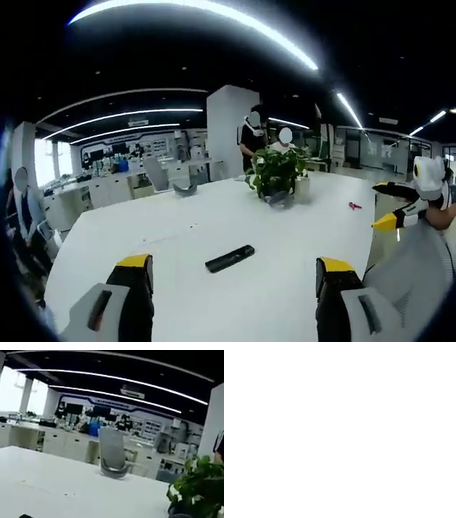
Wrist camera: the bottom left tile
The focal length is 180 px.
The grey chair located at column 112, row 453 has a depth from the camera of 178.5 cm.
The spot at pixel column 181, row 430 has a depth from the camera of 460.6 cm.
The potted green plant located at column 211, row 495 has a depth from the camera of 52.0 cm.
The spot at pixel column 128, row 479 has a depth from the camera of 107.6 cm.
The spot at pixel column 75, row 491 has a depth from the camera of 70.0 cm.
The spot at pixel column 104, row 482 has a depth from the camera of 91.0 cm.
